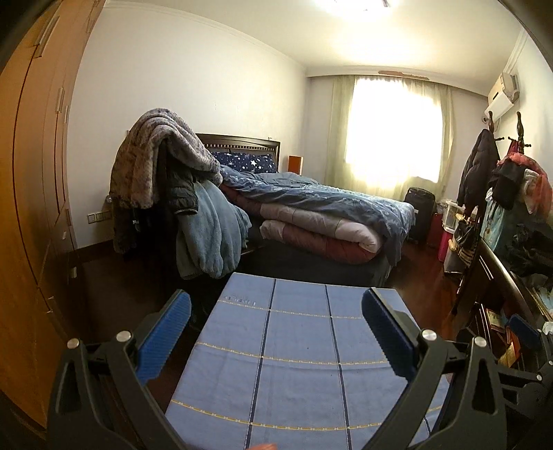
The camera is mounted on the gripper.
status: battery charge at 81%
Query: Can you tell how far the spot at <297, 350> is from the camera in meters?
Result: Roughly 0.415 m
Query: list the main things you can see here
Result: bed, bedding, window, curtains, wooden cabinet, hanging clothes, air conditioner, blue-grey cloth surface, gripper arms
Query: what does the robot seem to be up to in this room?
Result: maybe working at the cloth-covered surface
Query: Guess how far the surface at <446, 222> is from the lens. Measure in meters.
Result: Roughly 1.949 m
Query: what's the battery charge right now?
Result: 81%
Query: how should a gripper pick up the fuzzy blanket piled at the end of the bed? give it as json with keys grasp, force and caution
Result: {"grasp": "pinch a thick fold near the top", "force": "gentle but firm", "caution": "lift slowly so it doesn't snag or drag other things along"}
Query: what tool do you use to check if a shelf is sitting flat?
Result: a spirit level
